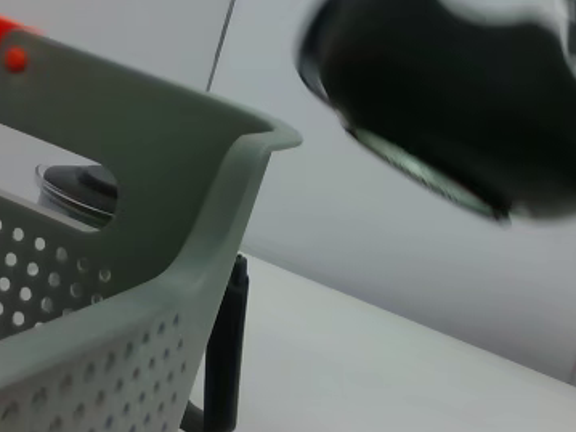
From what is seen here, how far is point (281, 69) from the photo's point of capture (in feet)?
2.870

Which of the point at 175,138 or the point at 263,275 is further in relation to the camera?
the point at 263,275

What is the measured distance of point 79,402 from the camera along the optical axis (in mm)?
221

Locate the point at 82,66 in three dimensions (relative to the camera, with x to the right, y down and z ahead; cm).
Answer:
(-7.5, -5.4, 35.4)

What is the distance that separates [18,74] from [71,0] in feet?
1.202

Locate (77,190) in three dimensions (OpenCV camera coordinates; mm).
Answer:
(-101, -12, 470)

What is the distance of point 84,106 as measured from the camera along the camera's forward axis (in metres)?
0.354

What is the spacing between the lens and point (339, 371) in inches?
26.61

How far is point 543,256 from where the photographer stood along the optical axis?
2.743 feet

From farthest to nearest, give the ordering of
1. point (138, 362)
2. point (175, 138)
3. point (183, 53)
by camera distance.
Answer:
point (183, 53), point (175, 138), point (138, 362)

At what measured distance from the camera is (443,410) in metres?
0.670

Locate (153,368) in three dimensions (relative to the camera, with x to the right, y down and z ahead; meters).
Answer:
(-0.036, 0.041, 0.263)

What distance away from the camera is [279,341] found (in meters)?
0.700

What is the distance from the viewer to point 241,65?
0.884m

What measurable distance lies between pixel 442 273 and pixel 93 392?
0.660 meters

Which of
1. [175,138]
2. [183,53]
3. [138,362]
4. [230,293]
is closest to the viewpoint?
[138,362]

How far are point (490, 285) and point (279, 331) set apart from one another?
0.742ft

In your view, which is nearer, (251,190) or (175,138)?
(251,190)

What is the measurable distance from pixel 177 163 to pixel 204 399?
17.0cm

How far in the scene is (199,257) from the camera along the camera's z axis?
0.252 meters

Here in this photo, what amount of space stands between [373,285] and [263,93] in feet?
0.653

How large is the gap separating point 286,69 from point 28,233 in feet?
1.756

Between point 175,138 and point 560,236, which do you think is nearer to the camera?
point 175,138
